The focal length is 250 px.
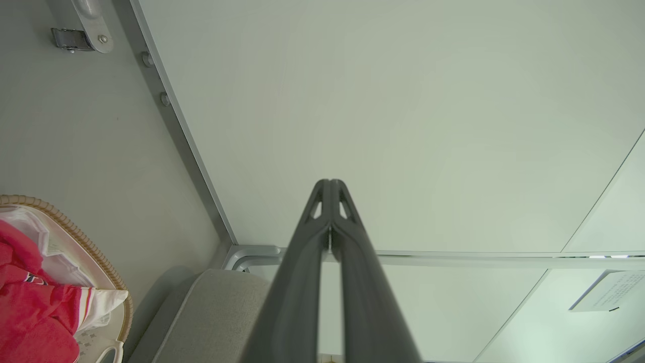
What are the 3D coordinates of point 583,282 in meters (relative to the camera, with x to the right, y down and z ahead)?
(0.964, 0.413, 0.851)

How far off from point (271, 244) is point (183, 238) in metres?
0.294

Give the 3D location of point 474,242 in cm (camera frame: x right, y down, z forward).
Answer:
(49.3, 23.2, 79.0)

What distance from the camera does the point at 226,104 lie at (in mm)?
594

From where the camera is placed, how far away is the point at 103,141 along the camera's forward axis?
491 mm

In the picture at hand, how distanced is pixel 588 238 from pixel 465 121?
0.618 m

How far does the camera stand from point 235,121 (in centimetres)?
61.8

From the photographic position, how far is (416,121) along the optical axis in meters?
0.567

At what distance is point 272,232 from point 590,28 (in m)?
0.930

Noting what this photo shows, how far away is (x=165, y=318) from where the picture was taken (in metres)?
0.550

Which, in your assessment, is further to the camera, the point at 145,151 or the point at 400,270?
the point at 400,270

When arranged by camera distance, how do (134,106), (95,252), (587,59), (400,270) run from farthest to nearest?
(400,270) → (134,106) → (587,59) → (95,252)

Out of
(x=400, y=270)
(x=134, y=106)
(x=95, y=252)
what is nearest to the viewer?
(x=95, y=252)

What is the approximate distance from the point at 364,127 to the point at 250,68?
0.294m

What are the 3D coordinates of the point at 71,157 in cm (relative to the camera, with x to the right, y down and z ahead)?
(-46.6, -2.7, 42.7)

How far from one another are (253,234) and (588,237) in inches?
42.60

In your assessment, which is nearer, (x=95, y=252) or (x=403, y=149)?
(x=95, y=252)

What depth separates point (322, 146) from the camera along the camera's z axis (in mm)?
638

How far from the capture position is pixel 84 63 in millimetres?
448

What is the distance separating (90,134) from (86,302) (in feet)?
1.036

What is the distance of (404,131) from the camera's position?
58.6 cm

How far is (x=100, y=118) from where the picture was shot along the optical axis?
0.484 m

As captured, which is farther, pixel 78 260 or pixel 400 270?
pixel 400 270
